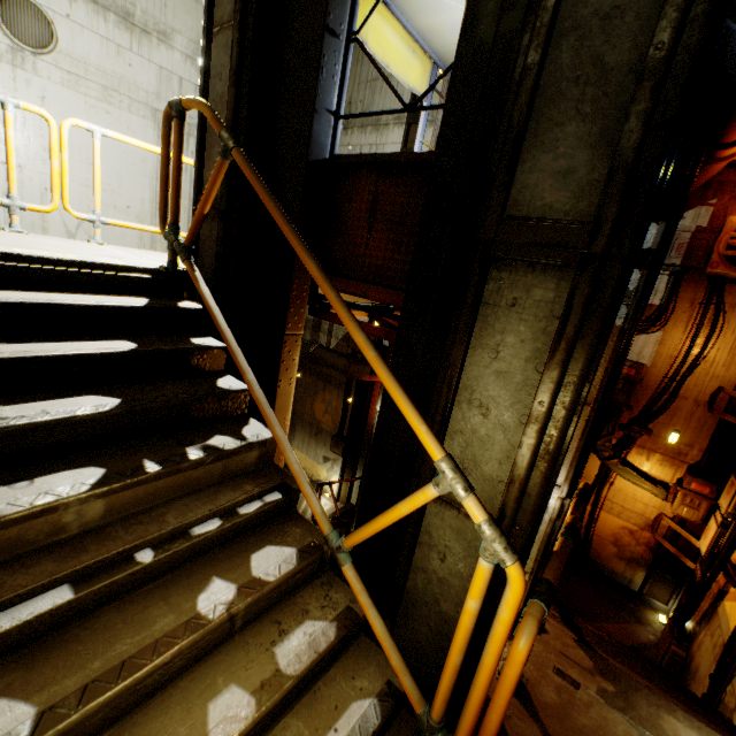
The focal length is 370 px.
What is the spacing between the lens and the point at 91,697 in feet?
4.73

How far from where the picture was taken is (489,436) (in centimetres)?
206

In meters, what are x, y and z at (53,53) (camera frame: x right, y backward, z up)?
(-5.64, -6.60, 5.64)

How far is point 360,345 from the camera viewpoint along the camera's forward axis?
200cm

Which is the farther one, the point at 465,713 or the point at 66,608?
the point at 465,713

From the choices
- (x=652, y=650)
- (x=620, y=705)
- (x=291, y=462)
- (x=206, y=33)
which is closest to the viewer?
(x=291, y=462)

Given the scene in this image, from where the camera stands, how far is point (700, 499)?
20.6 ft

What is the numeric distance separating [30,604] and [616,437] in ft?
28.2

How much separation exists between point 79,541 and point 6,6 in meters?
9.12

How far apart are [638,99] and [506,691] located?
8.63 feet

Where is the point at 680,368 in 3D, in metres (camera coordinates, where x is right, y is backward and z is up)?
(5.54, -6.54, -0.01)

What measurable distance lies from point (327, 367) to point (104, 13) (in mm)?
9157

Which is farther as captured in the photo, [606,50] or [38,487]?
[38,487]

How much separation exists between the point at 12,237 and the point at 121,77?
20.5 ft

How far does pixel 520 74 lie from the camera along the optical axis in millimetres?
1749

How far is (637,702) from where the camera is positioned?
9.20ft

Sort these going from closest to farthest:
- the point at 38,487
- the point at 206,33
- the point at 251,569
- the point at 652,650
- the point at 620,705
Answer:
1. the point at 38,487
2. the point at 251,569
3. the point at 620,705
4. the point at 206,33
5. the point at 652,650

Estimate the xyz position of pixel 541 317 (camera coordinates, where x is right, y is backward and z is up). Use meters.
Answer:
(0.87, -1.84, 0.25)

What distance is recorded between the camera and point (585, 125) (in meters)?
1.65

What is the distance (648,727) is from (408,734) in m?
1.90

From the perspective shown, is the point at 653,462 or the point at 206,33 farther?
the point at 653,462

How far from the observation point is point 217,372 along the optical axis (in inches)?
122

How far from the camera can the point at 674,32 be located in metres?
1.41
